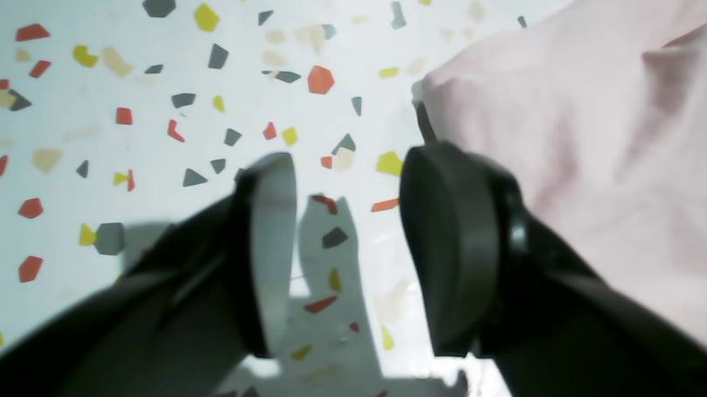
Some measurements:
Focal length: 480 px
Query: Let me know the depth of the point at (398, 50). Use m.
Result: I'd say 0.222 m.
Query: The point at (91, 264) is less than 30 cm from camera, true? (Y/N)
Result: Y
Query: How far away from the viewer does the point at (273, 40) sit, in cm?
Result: 22.4 cm.
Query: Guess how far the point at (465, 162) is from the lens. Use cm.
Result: Depth: 9.1 cm.
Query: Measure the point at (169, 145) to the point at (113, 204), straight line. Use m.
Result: roughly 0.034 m
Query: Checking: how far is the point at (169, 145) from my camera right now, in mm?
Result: Maybe 212 mm.
